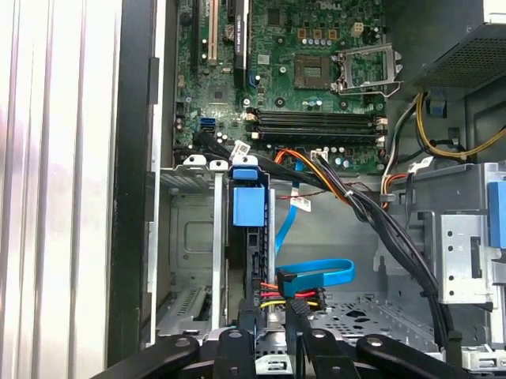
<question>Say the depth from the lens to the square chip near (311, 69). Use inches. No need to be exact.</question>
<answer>14 inches</answer>
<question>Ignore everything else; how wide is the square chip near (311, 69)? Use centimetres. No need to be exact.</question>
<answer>4 centimetres</answer>
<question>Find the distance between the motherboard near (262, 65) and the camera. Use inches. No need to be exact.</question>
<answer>14 inches</answer>
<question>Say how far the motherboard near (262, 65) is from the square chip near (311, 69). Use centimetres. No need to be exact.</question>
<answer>6 centimetres</answer>
